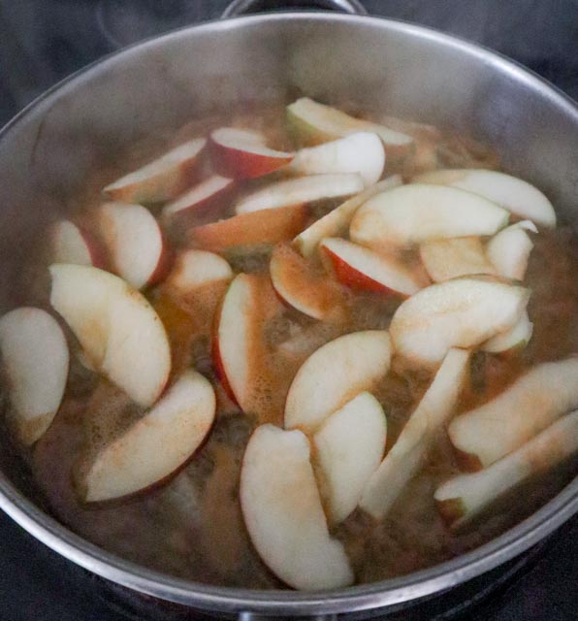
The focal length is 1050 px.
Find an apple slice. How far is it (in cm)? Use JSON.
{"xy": [417, 435], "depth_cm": 36.3}
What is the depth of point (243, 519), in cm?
35.0
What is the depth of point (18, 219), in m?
0.435
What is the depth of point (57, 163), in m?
0.451
